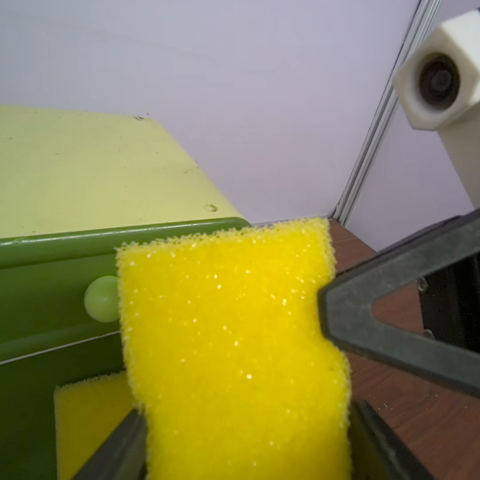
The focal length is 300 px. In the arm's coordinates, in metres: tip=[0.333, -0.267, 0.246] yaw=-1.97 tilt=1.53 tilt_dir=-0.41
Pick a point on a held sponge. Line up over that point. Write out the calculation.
Held sponge: at (237, 339)
Going straight down, the gripper lands at: (248, 402)
Gap right in the picture ≈ -0.010 m
Gap up in the picture ≈ -0.004 m
Picture right, in the arm's axes = (cos(yaw), sin(yaw)) = (cos(-1.97), sin(-1.97)) = (-0.389, -0.921)
Picture up, in the arm's axes = (-sin(yaw), cos(yaw)) = (0.921, -0.389)
Move = gap right · picture right + gap up · picture up = -0.010 · (-0.389, -0.921) + (-0.004) · (0.921, -0.389) = (0.000, 0.011) m
New position = tip + move = (0.333, -0.267) + (0.000, 0.011) = (0.333, -0.256) m
Length of the move = √(0.000² + 0.011²) = 0.011 m
Lined up already (within 0.02 m)? 0.011 < 0.02, so yes
